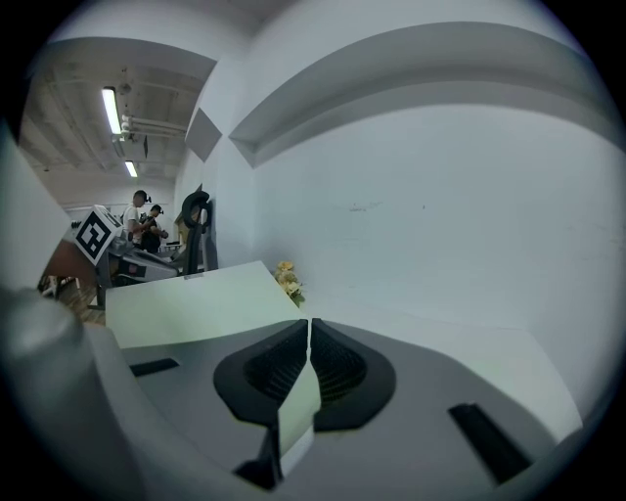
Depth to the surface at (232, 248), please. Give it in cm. About 67.7 cm
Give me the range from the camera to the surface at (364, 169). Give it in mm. About 379 mm
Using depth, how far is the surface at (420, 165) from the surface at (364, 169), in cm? About 14.9 cm
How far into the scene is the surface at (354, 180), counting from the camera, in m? About 0.401 m
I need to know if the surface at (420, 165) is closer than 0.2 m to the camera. No
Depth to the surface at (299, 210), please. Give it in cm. About 53.8 cm
